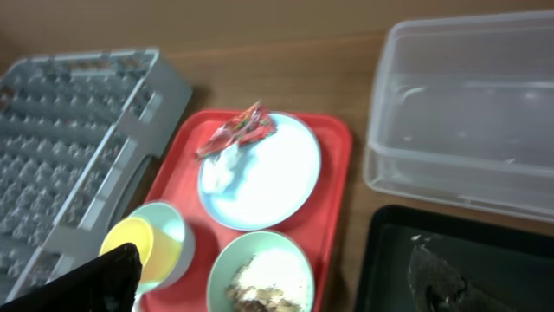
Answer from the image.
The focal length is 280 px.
| the red foil wrapper at pixel <248, 126> left/right from fingers | left: 1.6 inches |
| the yellow cup at pixel <158, 247> left or right of hand | left |
| the green bowl at pixel <254, 242> left-right offset relative to the gripper | left: 1.0 inches |
| approach-axis distance from the gripper tips to the white plate at pixel <270, 189> | 10.6 inches |
| gripper lateral delta to the white plate at pixel <270, 189> | left: 0.3 inches |
| forward fingertip travel left to the yellow cup at pixel <158, 247> | 7.0 inches |
